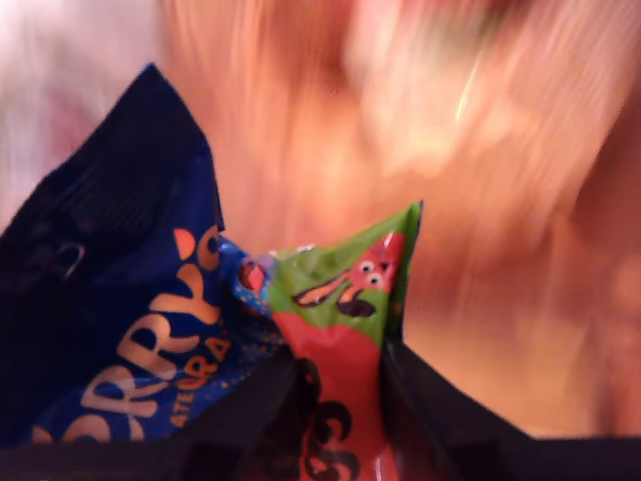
> So how far away from us is the spot at (597,297) in this picture? No need to be exact. Tell me briefly.
About 0.25 metres.
> the camera and the spot at (473,440) more than 0.05 metres apart?
Yes
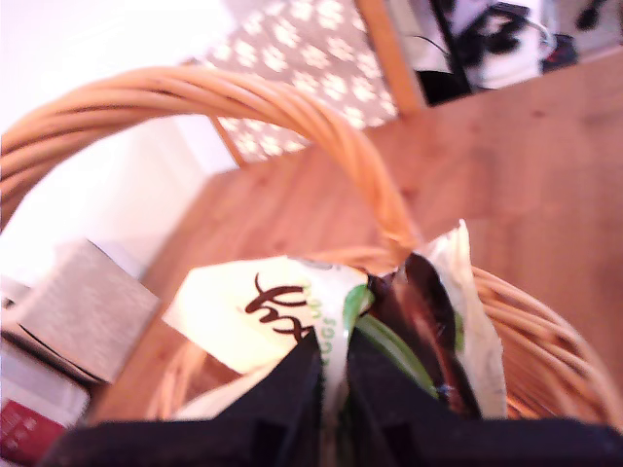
> So how far away from us is the spot at (449,259) in this picture? No need to be exact. Tell me briefly.
About 0.15 metres.
> the camera and the spot at (458,225) more than 0.2 metres apart?
Yes
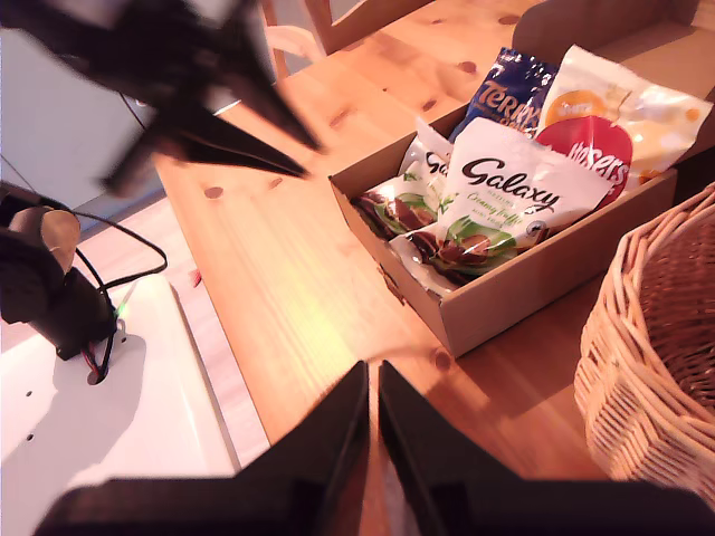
> So how far away from us is the spot at (17,514) in this picture? No need to be exact. Tell me briefly.
About 0.39 metres.
> the camera and the spot at (318,36) more than 1.1 metres apart?
No
